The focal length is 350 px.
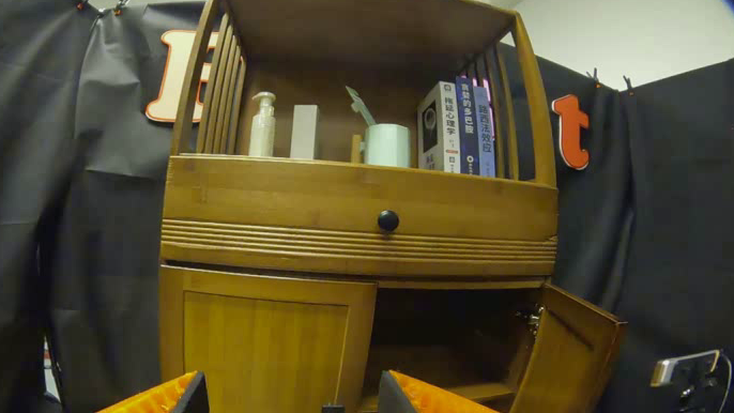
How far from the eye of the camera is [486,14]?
49.0cm

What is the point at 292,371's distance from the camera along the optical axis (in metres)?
0.378

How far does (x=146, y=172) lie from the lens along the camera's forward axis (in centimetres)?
66.6

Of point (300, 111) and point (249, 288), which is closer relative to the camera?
point (249, 288)

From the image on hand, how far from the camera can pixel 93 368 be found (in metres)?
0.539

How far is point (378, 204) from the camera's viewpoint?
0.383 m

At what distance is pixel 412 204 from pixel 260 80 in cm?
52.4

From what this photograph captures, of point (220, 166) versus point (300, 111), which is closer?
point (220, 166)

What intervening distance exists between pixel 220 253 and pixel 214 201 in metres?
0.068

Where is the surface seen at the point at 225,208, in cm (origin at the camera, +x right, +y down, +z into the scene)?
(-15.9, 0.1, 36.3)

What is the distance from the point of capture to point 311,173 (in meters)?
0.374

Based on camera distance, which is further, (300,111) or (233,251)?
(300,111)

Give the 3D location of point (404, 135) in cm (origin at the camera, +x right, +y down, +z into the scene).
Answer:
(6.1, -12.3, 51.6)

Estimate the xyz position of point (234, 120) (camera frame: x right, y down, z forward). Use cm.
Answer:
(-27.2, -21.2, 66.6)

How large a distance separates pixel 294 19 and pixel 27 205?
64.1cm

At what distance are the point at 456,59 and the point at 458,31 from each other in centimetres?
10.0

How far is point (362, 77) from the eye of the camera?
2.367ft

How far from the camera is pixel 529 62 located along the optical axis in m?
0.481

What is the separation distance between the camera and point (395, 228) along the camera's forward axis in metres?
0.382

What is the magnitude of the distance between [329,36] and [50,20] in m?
0.604

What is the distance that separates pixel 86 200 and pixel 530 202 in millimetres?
833
